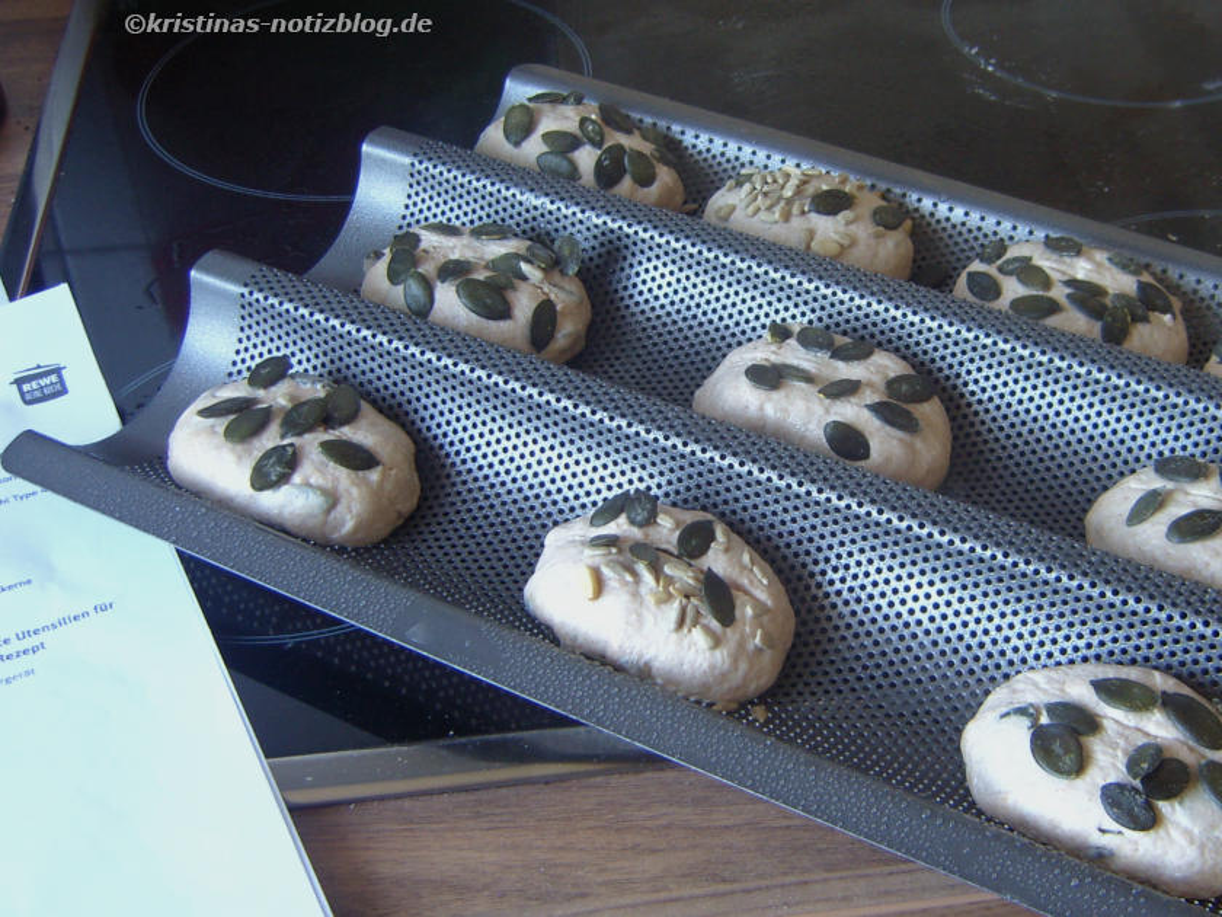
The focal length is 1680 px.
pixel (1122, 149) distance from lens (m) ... 0.678
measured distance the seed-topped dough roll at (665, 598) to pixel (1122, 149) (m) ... 0.338
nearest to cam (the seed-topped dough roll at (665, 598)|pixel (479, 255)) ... seed-topped dough roll at (665, 598)
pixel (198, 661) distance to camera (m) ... 0.471
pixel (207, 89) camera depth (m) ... 0.672
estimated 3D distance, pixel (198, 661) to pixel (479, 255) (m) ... 0.158
